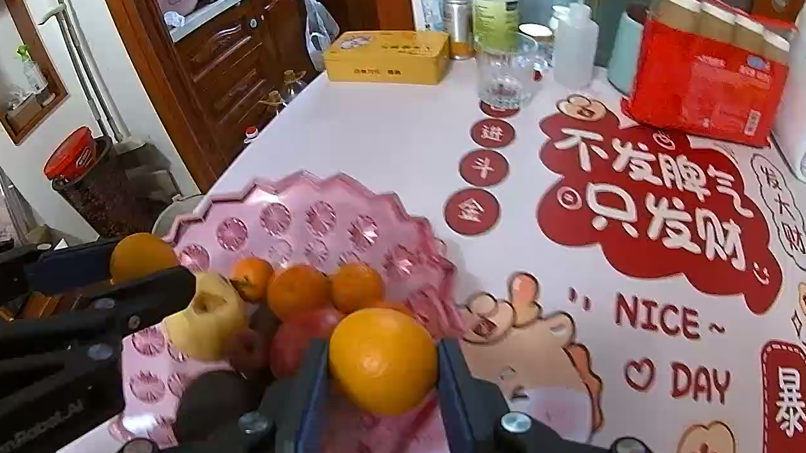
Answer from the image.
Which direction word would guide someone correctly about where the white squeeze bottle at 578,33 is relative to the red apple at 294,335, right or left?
right

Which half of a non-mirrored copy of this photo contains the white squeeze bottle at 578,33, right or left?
right

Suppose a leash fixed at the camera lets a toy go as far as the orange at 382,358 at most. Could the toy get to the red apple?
no

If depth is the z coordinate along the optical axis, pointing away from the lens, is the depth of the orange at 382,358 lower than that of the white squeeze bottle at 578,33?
yes

